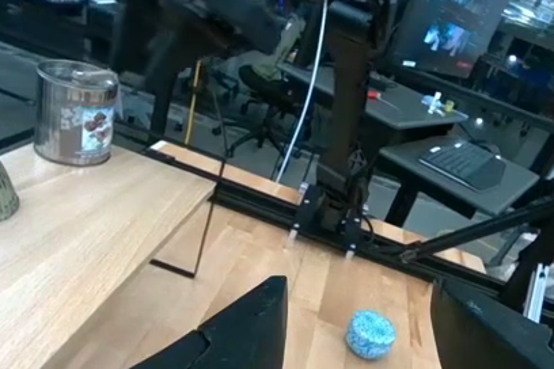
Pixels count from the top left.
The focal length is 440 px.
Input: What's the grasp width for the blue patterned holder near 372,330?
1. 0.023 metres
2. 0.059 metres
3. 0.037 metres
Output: 2
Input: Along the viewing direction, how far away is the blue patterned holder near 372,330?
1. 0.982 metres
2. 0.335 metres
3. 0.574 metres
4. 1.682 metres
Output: 3
